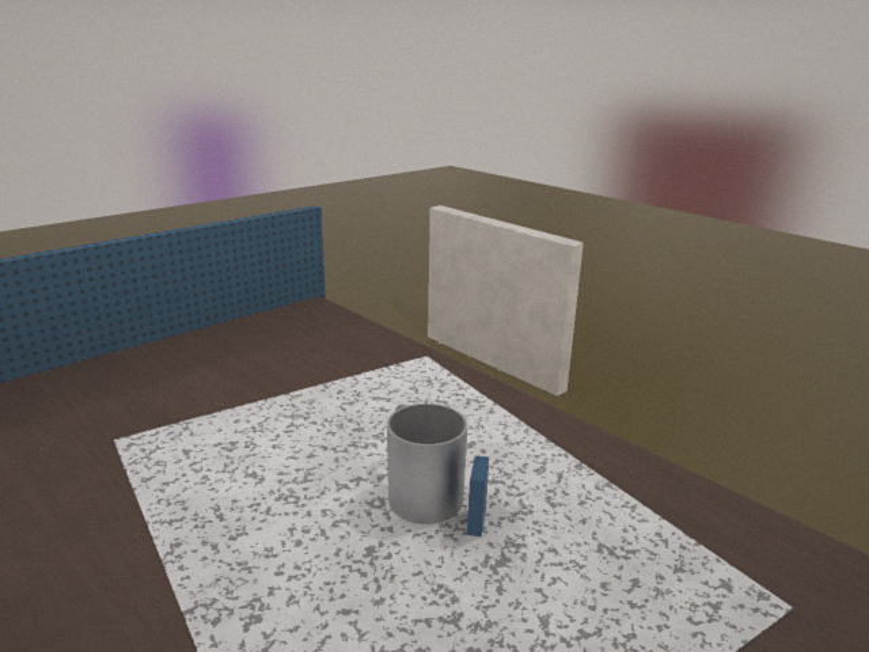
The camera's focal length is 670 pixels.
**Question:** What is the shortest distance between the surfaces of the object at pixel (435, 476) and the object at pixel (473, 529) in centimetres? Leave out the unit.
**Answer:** 0.9

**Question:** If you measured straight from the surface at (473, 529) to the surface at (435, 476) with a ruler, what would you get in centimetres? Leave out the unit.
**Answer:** 6.1

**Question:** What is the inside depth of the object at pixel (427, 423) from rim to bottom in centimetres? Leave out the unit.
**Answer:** 8.4

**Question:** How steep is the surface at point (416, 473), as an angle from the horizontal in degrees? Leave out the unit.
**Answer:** 89

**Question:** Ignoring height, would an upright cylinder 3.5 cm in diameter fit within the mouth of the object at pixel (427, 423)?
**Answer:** yes

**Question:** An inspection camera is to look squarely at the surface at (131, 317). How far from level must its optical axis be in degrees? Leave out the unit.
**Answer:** 0

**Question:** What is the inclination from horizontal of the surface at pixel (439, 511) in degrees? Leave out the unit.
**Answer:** 89

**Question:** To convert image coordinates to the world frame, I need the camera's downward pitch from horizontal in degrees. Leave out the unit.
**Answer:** 23

